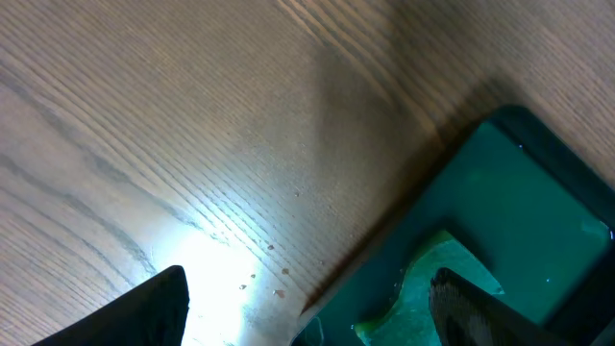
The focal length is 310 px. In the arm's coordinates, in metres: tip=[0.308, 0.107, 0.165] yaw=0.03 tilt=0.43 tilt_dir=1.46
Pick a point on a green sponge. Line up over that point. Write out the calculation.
Green sponge: pixel (405, 328)
Spot straight below the gripper: (294, 206)
Offset right in the picture ≈ 0.100 m
Offset up in the picture ≈ -0.108 m
Picture right, in the arm's axes = (cos(yaw), sin(yaw)) = (cos(0.03), sin(0.03)) = (1.000, 0.030)
Picture up, in the arm's axes = (-sin(yaw), cos(yaw)) = (-0.030, 1.000)
Move = offset right × picture right + offset up × picture up = 0.100 × (1.000, 0.030) + (-0.108) × (-0.030, 1.000) = (0.103, -0.105) m
New position = tip + move = (0.308, 0.107) + (0.103, -0.105) = (0.411, 0.002) m
Distance to move = √(0.103² + (-0.105)²) = 0.147 m
Lined up already (within 0.02 m)? 0.147 ≥ 0.02, so no
